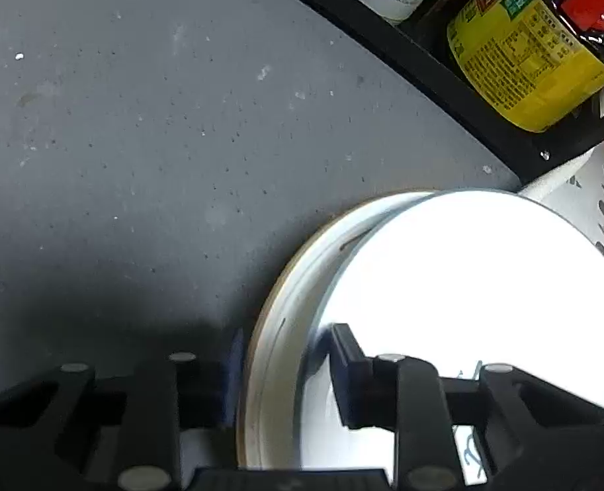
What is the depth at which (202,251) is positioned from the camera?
0.201 m

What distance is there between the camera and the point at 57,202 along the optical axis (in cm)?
17.9

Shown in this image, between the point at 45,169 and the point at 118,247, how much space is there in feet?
0.150

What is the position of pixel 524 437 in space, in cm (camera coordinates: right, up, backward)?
(3.4, -3.0, -6.7)

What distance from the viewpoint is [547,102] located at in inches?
10.12

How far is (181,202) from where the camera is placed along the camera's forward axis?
0.667 ft

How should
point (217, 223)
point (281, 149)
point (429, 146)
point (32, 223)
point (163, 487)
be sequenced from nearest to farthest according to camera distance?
1. point (163, 487)
2. point (32, 223)
3. point (217, 223)
4. point (281, 149)
5. point (429, 146)

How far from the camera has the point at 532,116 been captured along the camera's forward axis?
10.65 inches

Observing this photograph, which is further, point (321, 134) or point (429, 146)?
point (429, 146)

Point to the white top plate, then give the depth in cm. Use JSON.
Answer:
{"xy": [486, 306], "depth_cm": 20.6}

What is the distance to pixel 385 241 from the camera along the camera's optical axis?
179mm

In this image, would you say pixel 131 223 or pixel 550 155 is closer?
pixel 131 223

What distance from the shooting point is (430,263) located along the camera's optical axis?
0.631ft

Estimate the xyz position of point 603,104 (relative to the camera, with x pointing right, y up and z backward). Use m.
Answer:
(0.210, 0.094, -0.284)

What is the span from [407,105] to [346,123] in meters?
0.052

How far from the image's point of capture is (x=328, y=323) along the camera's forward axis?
0.538 ft

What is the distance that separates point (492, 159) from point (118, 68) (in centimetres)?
23.5
